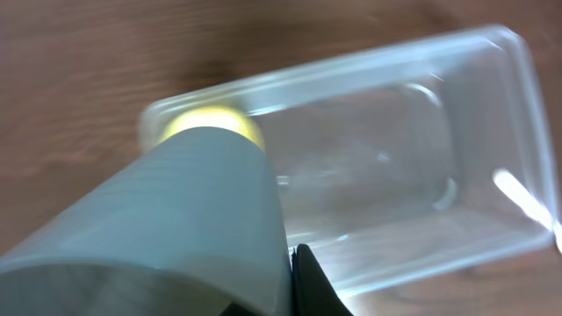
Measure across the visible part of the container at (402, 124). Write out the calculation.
Real span ~ 27.0 cm
Opposite edges: (326, 60), (381, 287)
Span in pixels = sqrt((381 - 326)**2 + (287 - 60)**2) = 234 px
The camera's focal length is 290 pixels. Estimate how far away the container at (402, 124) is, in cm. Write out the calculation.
Distance from the camera = focal length * real span / span in pixels = 290 * 27.0 / 234 = 33.5 cm
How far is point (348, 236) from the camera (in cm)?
32.8
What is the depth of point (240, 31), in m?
0.32
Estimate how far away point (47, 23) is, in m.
0.31
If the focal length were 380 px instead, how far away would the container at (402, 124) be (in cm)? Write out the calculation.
Distance from the camera = focal length * real span / span in pixels = 380 * 27.0 / 234 = 43.8 cm
